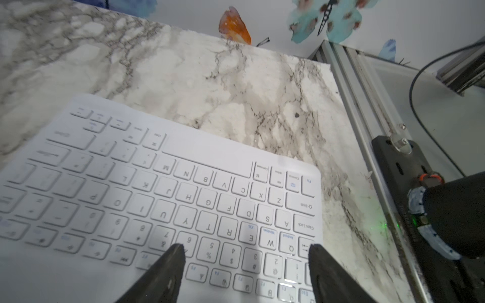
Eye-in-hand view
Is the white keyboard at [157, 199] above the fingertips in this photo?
Yes.
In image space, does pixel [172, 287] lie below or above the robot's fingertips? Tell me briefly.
In the shot, pixel [172, 287] is below the robot's fingertips.
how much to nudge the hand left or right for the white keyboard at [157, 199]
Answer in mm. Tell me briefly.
Roughly 71mm left.
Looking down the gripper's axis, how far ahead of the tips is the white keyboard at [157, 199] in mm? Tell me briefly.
45mm or so.
